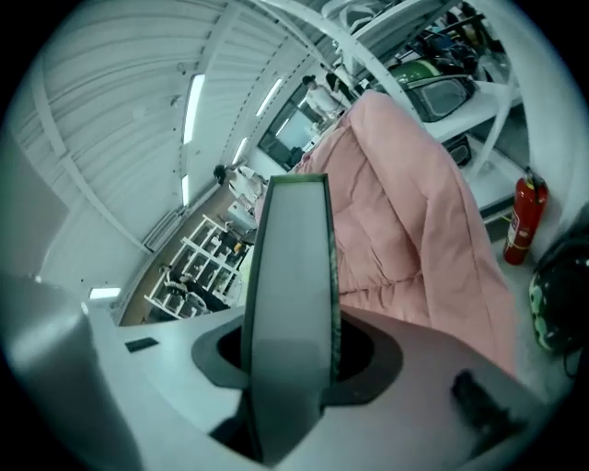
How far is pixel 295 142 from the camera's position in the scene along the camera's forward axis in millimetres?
4686

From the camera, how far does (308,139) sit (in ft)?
14.73

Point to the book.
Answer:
(294, 277)

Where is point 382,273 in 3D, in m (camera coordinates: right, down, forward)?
(0.280, 0.124, 0.409)

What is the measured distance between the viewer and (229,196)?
497.7 cm

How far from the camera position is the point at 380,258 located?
0.41 meters

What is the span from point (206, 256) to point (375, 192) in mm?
5052

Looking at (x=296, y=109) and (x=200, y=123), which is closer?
(x=200, y=123)

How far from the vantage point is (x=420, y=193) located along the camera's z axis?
22.6 cm

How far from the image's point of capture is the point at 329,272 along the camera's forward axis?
0.268 ft

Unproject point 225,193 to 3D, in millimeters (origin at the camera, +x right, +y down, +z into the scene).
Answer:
(-2774, -1653, 4952)

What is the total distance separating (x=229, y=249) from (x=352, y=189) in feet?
16.21

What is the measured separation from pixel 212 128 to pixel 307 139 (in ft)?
10.57

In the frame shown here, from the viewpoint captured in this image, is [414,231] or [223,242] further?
[223,242]

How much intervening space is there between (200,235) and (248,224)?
5.988ft

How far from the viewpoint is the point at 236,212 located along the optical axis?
188.21 inches

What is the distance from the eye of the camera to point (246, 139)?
170.65 inches

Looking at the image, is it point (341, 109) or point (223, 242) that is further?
point (223, 242)
